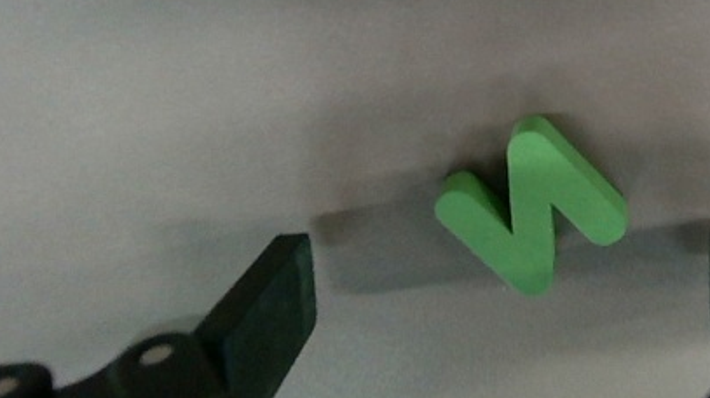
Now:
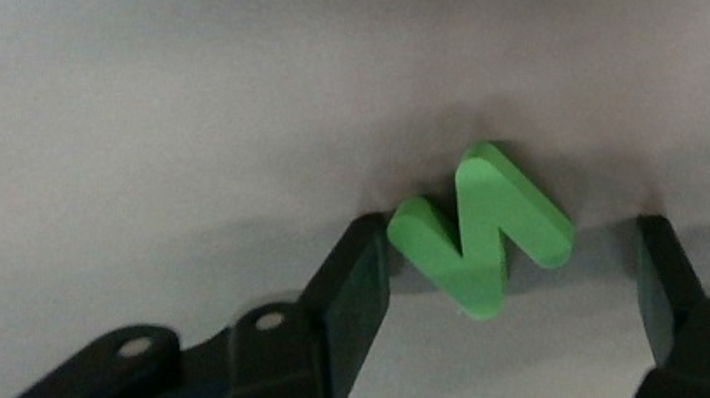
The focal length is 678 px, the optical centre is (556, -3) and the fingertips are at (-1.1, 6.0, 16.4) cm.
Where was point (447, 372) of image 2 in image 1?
[490, 349]
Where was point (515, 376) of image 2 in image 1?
[560, 353]
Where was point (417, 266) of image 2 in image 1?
[464, 242]
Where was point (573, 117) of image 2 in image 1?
[628, 90]
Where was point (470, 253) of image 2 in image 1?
[520, 230]
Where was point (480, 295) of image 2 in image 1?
[529, 272]
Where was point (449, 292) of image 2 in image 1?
[496, 269]
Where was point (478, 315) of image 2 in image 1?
[526, 292]
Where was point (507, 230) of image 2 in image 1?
[559, 207]
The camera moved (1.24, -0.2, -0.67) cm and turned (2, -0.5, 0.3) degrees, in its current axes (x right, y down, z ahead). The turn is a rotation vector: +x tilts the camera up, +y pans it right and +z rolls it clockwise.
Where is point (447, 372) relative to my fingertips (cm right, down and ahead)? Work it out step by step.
Same point in image 1: (490, 349)
Lens distortion: small
Without the rotation = (490, 349) rotated by (-2, 0.5, -0.3) degrees = (497, 380)
Parallax in x = 497 − 447 = 50 px
Pixels from centre = 497 − 556 = -59 px
Depth = (focal length × move right − pixels from centre × move ahead) ÷ parallax = (678 × 1.24 − (-59) × (-0.67)) ÷ 50 = (840.72 − 39.53) ÷ 50 = 801.19 ÷ 50 = 16.0 cm
Right of the camera ≈ -2.6 cm
Down from the camera ≈ 9.0 cm
Offset = (right, down, depth) − fingertips = (-2.6, 9.0, 16.0) − (-1.1, 6.0, 16.4) = (-1.5, 3.0, -0.4) cm
Would closing now pinch that exact spot? no
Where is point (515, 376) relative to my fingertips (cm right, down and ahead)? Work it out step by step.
Same point in image 1: (560, 353)
Lens distortion: small
Without the rotation = (560, 353) rotated by (-2, 0.5, -0.3) degrees = (568, 384)
Parallax in x = 568 − 515 = 53 px
Pixels from centre = 568 − 556 = 12 px
Depth = (focal length × move right − pixels from centre × move ahead) ÷ parallax = (678 × 1.24 − 12 × (-0.67)) ÷ 53 = (840.72 − (-8.04)) ÷ 53 = 848.76 ÷ 53 = 16.0 cm
Right of the camera = (x − centre x) × depth ÷ focal length = (515 − 556) × 16.0 ÷ 678 = -1.0 cm
Down from the camera = (y − centre y) × depth ÷ focal length = (376 − (-3)) × 16.0 ÷ 678 = 8.9 cm
Offset = (right, down, depth) − fingertips = (-1.0, 8.9, 16.0) − (-1.1, 6.0, 16.4) = (0.1, 2.9, -0.4) cm
Would closing now pinch that exact spot? no
